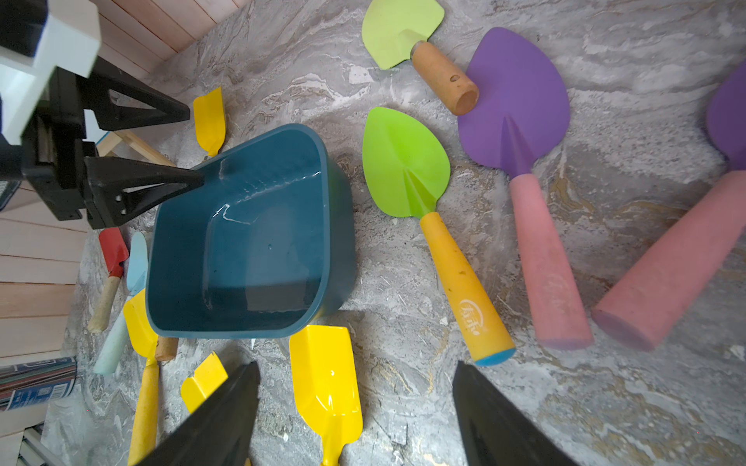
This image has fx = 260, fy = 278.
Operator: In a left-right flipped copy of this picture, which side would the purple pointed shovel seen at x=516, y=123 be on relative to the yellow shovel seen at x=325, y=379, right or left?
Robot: left
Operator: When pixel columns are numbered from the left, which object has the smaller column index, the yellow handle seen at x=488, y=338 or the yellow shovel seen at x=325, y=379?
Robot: the yellow shovel
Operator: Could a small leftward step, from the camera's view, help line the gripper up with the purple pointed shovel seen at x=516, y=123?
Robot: no
